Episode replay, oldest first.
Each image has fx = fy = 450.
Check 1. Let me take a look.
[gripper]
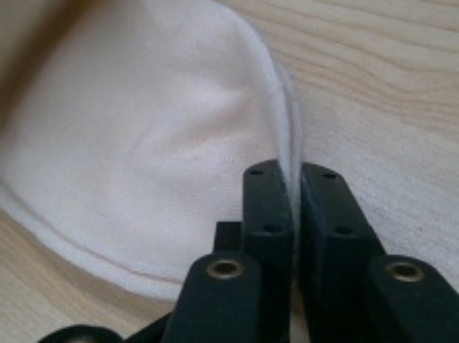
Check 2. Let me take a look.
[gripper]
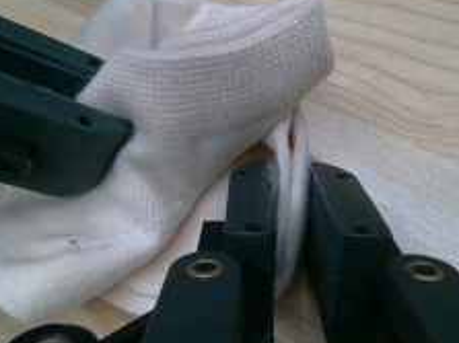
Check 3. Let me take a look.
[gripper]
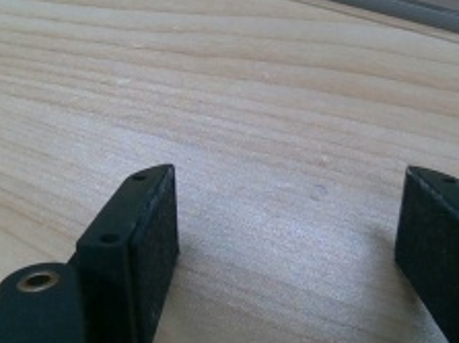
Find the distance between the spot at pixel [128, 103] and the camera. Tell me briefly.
Roughly 13.1 cm.

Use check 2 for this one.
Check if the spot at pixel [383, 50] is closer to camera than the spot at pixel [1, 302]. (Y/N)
N

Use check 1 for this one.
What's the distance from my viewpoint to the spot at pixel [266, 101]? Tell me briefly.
I'd say 11.9 cm.

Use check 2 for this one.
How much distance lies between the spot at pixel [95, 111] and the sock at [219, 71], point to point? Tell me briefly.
Roughly 2.4 cm in a straight line.

